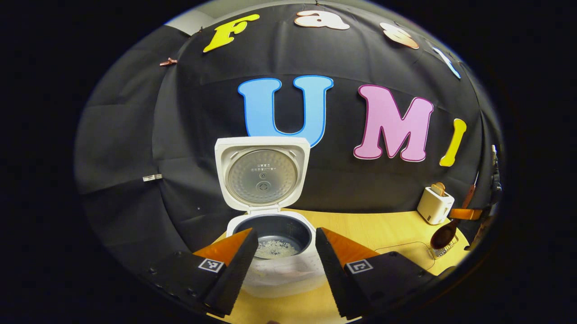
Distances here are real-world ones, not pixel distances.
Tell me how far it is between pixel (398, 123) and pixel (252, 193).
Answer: ~568 mm
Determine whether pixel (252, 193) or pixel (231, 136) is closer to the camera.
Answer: pixel (252, 193)
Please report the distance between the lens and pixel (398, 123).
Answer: ~391 mm
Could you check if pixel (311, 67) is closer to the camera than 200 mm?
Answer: no
